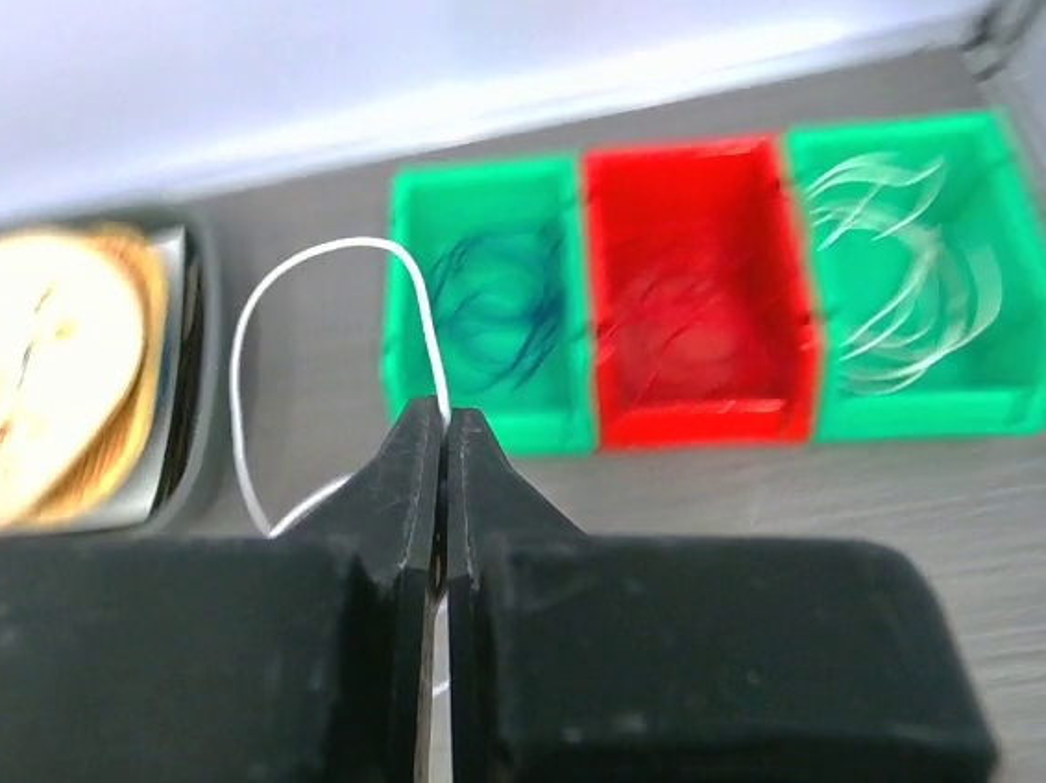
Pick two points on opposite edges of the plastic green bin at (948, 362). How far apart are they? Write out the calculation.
Actual size ~ 18.5 cm
Edge pixels: (907, 120), (937, 436)
Size in pixels = sqrt((937 - 907)**2 + (436 - 120)**2) = 317 px
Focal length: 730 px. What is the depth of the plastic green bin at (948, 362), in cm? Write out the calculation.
Distance = focal length * actual size / size in pixels = 730 * 18.5 / 317 = 42.6 cm
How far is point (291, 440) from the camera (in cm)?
49.8
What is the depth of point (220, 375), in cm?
47.6
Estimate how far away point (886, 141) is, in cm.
42.5
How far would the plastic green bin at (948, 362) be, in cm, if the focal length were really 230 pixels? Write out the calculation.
Distance = focal length * actual size / size in pixels = 230 * 18.5 / 317 = 13.4 cm
